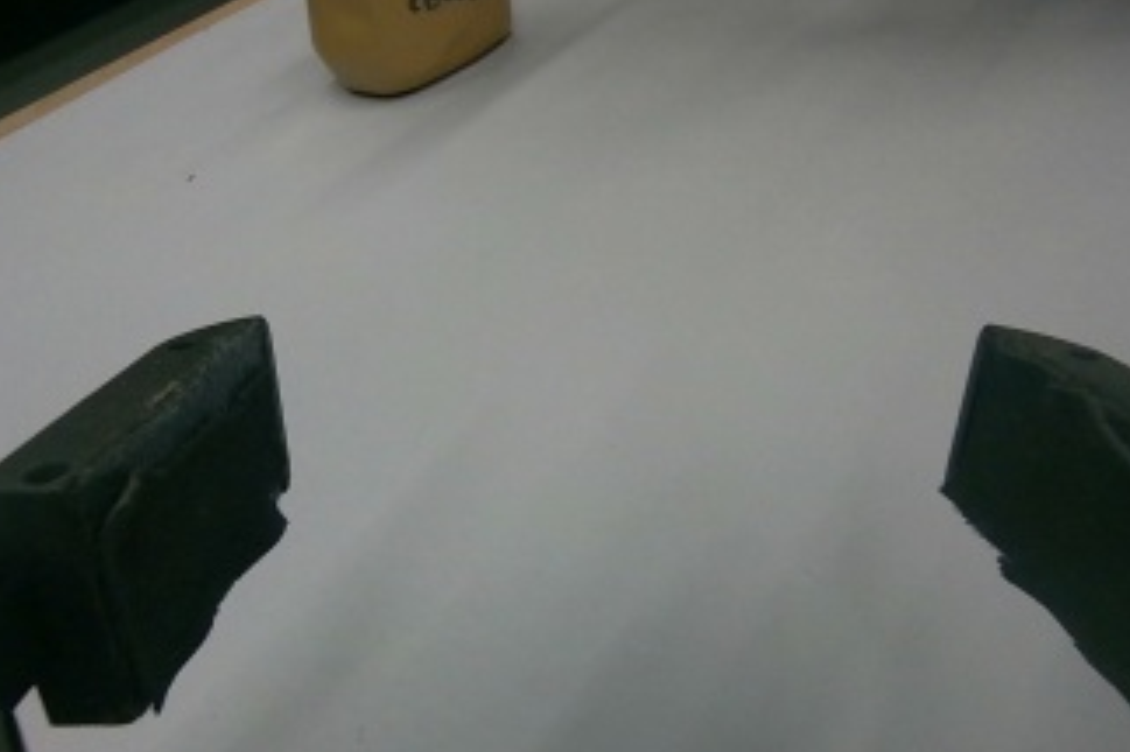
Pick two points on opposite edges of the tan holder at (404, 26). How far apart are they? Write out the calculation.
True size ≈ 7.9 cm
Edge pixels: (313, 33), (509, 33)
Size in pixels = 509 - 313 = 196 px
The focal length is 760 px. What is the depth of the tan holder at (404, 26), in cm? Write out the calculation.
Distance = focal length × true size / size in pixels = 760 × 7.9 / 196 = 30.6 cm
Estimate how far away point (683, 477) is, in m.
0.155
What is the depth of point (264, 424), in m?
0.093
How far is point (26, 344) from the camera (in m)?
0.233
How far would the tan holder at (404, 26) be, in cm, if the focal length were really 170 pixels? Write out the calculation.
Distance = focal length × true size / size in pixels = 170 × 7.9 / 196 = 6.9 cm
